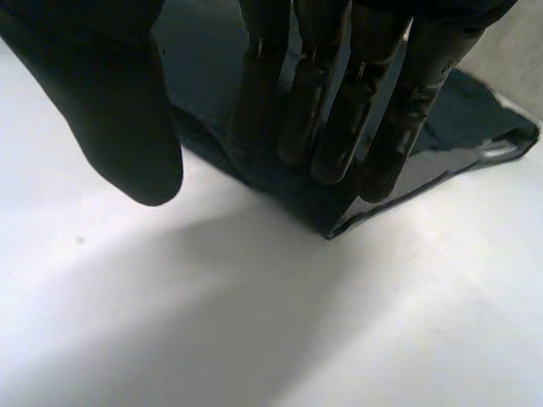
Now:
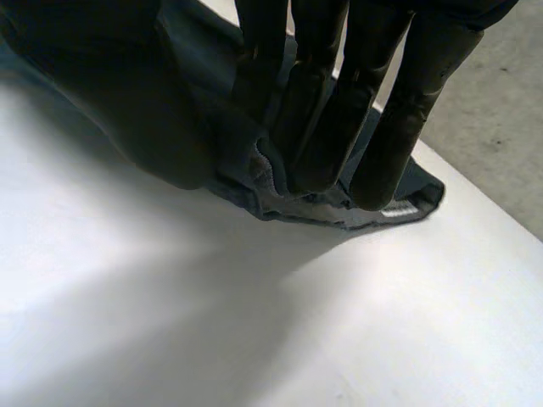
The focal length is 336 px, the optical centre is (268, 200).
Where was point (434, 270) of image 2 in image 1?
[539, 208]
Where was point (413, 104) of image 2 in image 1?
on the gripper
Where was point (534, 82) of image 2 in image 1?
out of view
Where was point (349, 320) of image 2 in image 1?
[471, 244]
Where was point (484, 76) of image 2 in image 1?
out of view
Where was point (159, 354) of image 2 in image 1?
[327, 257]
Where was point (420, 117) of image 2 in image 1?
on the gripper
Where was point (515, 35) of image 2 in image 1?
out of view
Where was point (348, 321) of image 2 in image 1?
[469, 245]
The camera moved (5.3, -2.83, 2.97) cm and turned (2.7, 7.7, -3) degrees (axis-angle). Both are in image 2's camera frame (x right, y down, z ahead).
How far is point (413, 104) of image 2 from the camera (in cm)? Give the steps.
Match in image 1: it moves with the camera, so can't triangulate
Depth ≈ 11.3 cm
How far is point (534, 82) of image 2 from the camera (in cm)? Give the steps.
Match in image 1: out of view, so can't triangulate
Depth ≈ 51.2 cm
